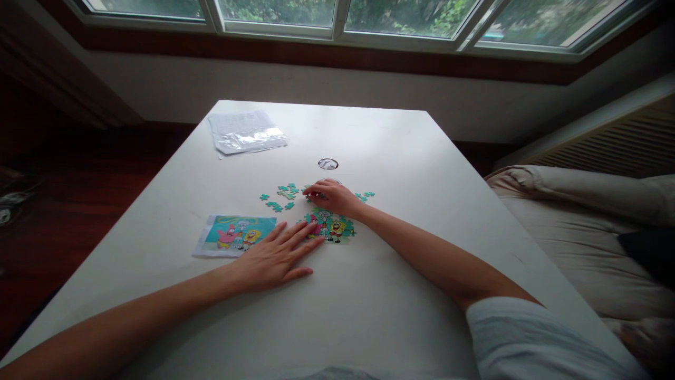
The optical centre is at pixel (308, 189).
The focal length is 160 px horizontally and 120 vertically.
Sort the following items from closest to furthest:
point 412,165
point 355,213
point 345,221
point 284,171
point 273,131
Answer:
point 355,213 → point 345,221 → point 284,171 → point 412,165 → point 273,131

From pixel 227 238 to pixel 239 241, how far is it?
1.13 inches

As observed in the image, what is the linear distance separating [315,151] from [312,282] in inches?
17.37

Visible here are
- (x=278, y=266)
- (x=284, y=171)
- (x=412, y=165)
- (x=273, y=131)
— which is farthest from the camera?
(x=273, y=131)

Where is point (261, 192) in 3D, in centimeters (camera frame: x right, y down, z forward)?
(-11.9, 1.1, 41.6)

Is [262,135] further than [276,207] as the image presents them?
Yes

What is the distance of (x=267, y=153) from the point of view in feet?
1.67

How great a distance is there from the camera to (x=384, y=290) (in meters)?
0.29

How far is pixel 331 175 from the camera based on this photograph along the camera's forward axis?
46.5 centimetres

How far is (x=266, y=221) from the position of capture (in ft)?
1.20

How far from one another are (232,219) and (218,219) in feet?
0.10

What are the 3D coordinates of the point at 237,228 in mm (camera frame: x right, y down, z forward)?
(-154, 115, 356)

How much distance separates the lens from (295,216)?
37.6cm

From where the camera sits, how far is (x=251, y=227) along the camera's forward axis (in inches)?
14.14

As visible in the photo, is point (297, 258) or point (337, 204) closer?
point (297, 258)

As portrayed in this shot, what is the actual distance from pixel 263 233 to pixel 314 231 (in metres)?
0.11

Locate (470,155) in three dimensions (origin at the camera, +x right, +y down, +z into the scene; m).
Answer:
(1.492, -0.404, 1.506)

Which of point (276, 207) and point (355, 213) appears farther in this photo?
point (276, 207)

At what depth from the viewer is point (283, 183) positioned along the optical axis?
1.426 ft

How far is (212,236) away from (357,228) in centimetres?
31.0

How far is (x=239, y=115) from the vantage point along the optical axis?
0.64 meters

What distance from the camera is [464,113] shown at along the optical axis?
1.42 metres

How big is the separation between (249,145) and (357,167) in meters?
0.35
